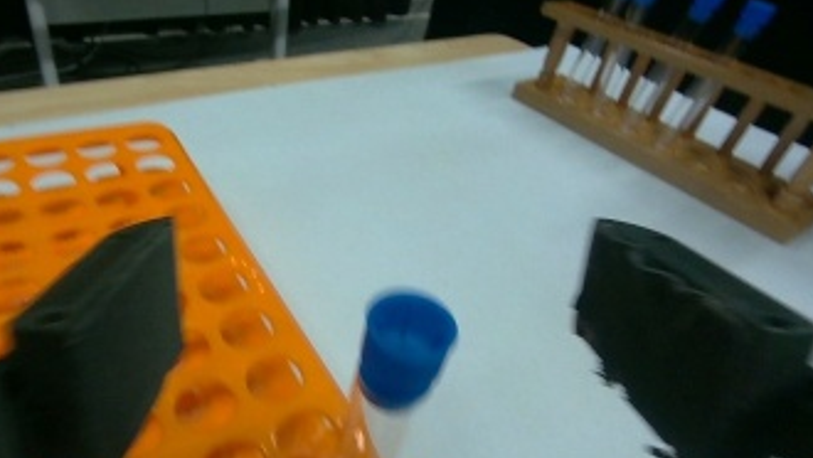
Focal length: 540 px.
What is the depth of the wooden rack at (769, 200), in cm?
36.3
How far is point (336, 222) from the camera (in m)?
0.316
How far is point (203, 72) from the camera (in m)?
0.509
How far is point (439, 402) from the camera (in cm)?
22.6
